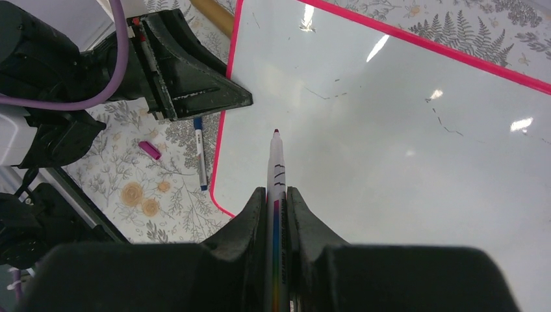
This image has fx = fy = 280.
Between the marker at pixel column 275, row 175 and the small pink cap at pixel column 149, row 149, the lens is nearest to the marker.
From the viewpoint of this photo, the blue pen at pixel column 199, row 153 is four hundred fifty millimetres away.
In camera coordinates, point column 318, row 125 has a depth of two hundred seventy-six millimetres.
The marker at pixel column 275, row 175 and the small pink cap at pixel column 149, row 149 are three hundred seventy-seven millimetres apart.
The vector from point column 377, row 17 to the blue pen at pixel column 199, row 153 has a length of three hundred seventy-five millimetres.
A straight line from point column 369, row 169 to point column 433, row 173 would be fifty-six millimetres long.
